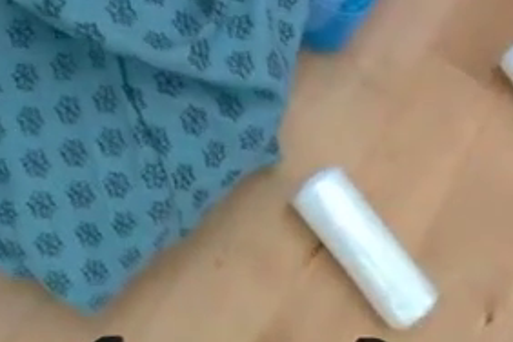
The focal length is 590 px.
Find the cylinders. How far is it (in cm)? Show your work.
Location: (366, 250)
Edge pixels: (309, 178), (421, 319)
Span in pixels = √((421 - 309)² + (319 - 178)²) = 180 px
Physical span ≈ 8.3 cm
Depth = focal length × physical span / span in pixels = 590 × 8.3 / 180 = 27.2 cm
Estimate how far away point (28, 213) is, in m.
0.213
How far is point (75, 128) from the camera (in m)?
0.204
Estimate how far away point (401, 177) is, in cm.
30.9
